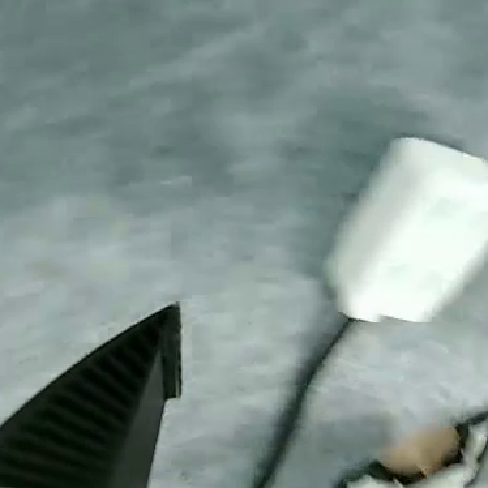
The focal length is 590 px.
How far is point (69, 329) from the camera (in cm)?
18.1
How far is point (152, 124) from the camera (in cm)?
14.5
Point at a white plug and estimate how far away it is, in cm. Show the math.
Location: (437, 206)
Edge pixels: (369, 320), (470, 156)
Size in the image = √((470 − 369)² + (320 − 156)²) = 193 px
Physical size ≈ 5.2 cm
Depth = focal length × physical size ÷ size in the image = 590 × 5.2 ÷ 193 = 15.9 cm
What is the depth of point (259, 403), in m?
0.21
